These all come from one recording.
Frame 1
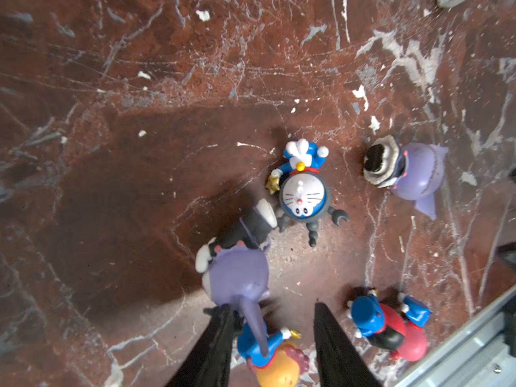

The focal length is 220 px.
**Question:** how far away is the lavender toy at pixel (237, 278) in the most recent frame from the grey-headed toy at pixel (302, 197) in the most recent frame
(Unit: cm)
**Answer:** approx. 5.0 cm

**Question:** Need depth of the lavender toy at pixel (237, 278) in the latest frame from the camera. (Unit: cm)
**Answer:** approx. 10.0 cm

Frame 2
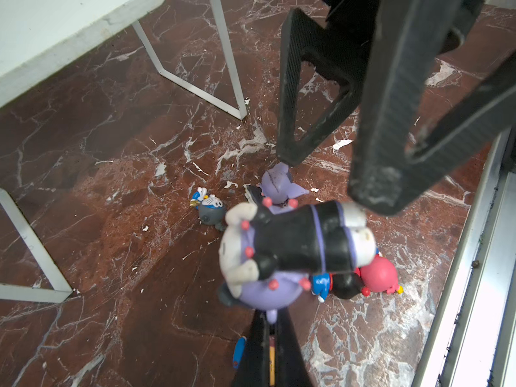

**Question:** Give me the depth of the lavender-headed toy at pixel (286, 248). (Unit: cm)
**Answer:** approx. 6.4 cm

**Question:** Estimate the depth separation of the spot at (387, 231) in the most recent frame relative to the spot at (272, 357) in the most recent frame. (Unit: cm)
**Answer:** approx. 13.9 cm

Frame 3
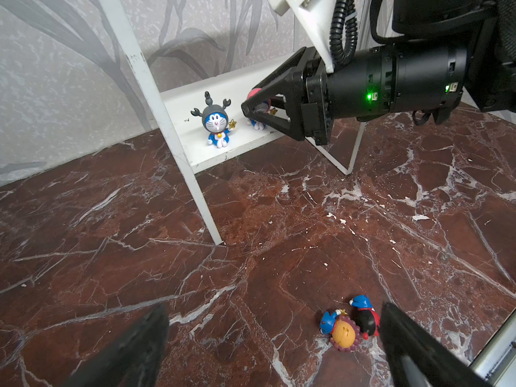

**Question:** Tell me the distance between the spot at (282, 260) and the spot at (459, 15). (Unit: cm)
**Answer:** approx. 31.2 cm

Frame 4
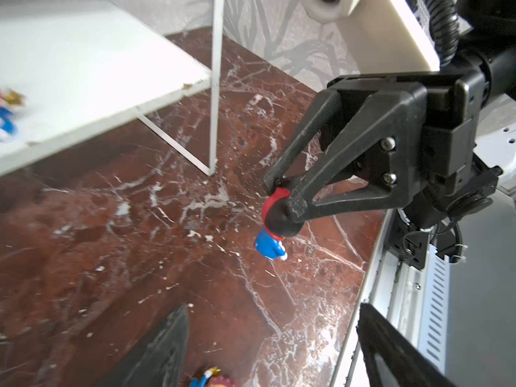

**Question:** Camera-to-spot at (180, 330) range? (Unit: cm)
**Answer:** approx. 8.9 cm

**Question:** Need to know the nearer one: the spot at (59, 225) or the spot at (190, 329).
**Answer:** the spot at (190, 329)

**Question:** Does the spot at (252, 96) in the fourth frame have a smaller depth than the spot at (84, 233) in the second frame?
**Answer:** no

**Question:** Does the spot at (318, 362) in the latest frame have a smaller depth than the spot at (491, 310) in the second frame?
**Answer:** no

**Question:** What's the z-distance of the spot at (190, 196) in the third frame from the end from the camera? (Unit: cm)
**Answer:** approx. 27.7 cm

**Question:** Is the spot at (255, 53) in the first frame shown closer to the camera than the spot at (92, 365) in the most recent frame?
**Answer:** yes

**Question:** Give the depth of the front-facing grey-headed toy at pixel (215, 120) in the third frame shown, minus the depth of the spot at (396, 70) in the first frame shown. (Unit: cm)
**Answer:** 8.6 cm

